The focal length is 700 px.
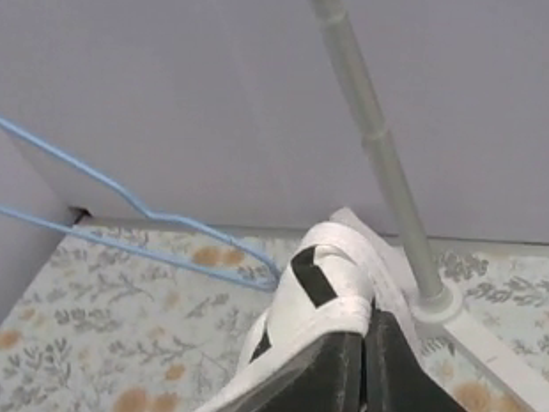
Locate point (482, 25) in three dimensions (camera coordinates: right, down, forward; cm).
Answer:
(18.1, -15.8, 59.5)

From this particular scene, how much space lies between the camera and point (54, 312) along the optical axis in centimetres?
90.2

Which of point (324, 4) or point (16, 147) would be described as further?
point (16, 147)

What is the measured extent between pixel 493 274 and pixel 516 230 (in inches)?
2.66

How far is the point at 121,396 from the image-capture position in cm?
76.7

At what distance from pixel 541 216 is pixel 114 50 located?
493mm

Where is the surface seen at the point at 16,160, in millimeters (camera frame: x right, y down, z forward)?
(-339, -60, 984)

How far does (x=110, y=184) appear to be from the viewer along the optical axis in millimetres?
940

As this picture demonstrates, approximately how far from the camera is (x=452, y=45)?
61.9cm

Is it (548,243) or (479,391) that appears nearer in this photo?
(479,391)

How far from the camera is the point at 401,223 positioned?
59.8cm

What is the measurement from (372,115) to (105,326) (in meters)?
0.48

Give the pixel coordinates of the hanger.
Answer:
(18, 133)

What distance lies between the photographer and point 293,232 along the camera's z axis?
0.87 metres

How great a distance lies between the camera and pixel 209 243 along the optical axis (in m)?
0.90

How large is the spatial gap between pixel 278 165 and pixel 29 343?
371 mm

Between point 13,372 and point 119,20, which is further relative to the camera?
point 13,372

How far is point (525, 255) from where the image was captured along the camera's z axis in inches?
28.34
